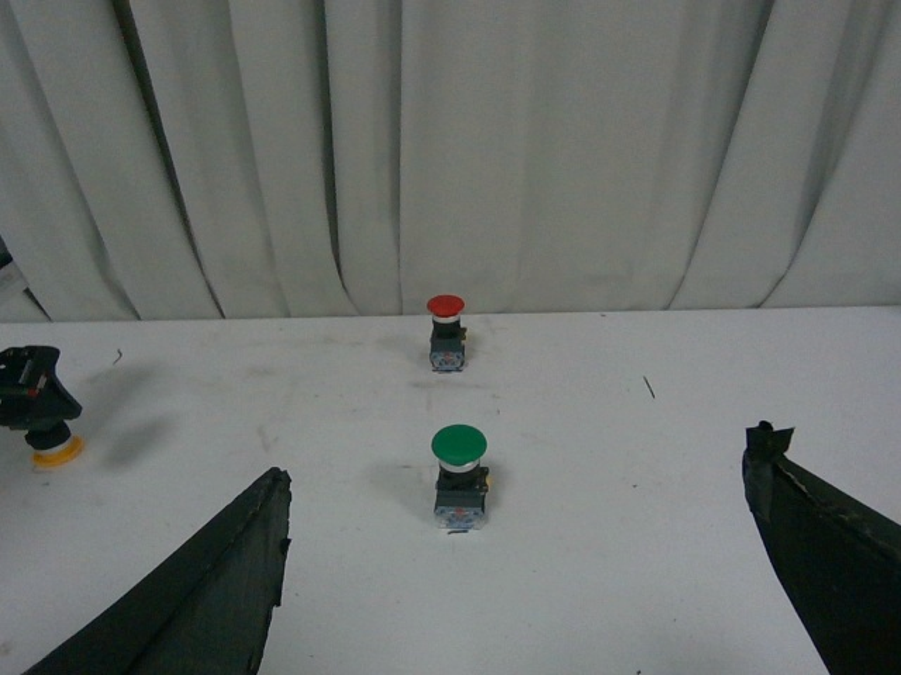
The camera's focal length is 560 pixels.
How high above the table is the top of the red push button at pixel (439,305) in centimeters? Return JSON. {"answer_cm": 7.5}
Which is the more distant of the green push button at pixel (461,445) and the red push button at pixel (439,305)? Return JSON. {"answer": "red push button"}
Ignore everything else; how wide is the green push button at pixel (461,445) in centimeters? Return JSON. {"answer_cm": 3.7}
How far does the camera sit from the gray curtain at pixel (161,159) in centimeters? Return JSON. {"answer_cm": 59.1}
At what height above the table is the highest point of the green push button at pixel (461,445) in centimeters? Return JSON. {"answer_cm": 8.0}
